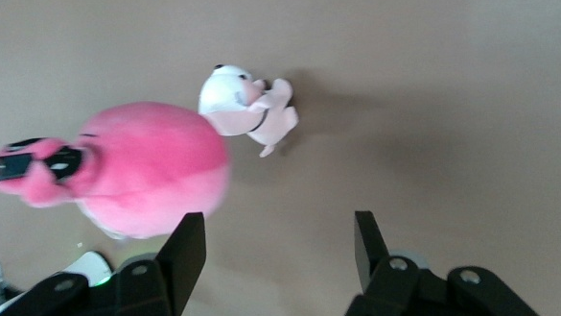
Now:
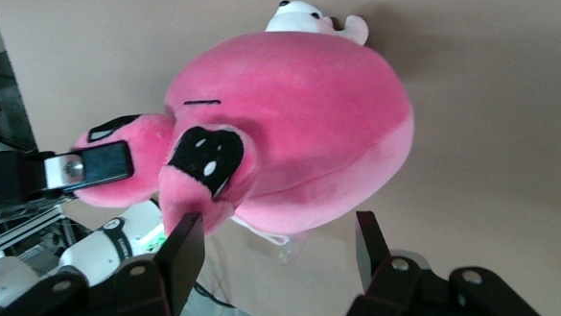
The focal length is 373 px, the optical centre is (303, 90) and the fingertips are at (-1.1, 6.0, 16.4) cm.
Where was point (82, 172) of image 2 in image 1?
[3, 170]
